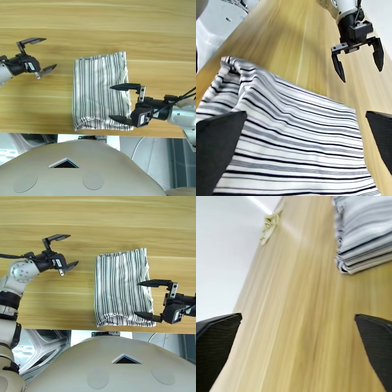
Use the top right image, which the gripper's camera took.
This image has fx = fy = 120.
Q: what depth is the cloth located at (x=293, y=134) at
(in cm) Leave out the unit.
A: 21.2
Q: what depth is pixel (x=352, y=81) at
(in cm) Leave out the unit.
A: 45.9
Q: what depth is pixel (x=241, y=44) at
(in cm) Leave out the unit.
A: 26.3
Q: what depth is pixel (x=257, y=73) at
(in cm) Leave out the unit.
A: 22.0
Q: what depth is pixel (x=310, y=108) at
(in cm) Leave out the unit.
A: 27.4
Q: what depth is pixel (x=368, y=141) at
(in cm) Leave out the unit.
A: 33.5
